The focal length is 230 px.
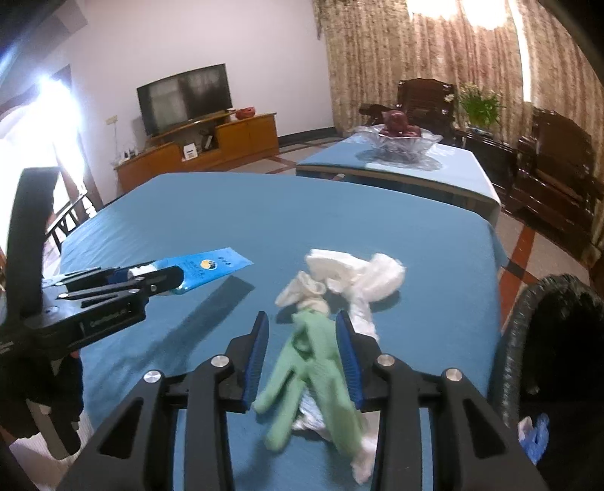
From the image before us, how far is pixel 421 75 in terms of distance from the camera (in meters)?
1.816

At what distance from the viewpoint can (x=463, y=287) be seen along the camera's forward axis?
22.2cm

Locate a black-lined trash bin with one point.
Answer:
(558, 340)

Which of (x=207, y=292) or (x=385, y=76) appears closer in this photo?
(x=207, y=292)

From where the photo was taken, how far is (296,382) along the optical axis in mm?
141

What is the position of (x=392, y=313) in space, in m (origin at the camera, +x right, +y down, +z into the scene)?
(0.090, 0.056, 0.215)

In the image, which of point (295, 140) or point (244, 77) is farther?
point (295, 140)

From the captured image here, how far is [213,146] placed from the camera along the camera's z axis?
100.71 inches

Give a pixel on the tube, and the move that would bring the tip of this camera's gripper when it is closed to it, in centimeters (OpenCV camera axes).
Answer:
(204, 268), offset (-9.9, -2.5, 8.8)

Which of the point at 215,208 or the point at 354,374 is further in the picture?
the point at 215,208

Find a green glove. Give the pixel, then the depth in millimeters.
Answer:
[313,366], 147 millimeters

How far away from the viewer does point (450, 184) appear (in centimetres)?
44.8

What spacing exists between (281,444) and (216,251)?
0.203 m

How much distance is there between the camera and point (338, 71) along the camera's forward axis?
2798 mm

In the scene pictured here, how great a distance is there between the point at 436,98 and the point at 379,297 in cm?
269.0

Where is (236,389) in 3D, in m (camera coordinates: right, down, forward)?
(-0.021, 0.042, 0.063)

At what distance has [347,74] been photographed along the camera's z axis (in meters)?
2.697

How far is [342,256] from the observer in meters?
0.224

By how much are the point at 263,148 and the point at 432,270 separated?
2.948m

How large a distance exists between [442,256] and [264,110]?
10.980 feet
